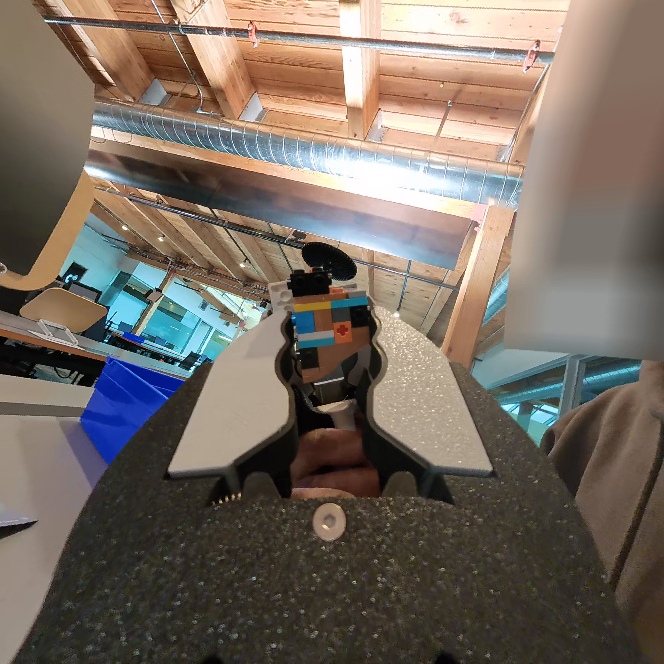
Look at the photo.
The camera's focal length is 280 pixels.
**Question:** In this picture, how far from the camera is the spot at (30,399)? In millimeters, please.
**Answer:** About 424 mm

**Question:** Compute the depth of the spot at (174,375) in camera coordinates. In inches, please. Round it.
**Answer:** About 95 in

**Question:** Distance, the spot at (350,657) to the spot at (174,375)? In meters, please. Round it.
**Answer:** About 2.77 m

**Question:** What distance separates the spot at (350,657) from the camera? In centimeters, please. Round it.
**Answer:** About 4 cm

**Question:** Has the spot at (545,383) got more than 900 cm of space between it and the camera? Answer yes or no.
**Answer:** No

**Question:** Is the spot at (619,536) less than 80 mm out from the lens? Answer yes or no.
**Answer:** No

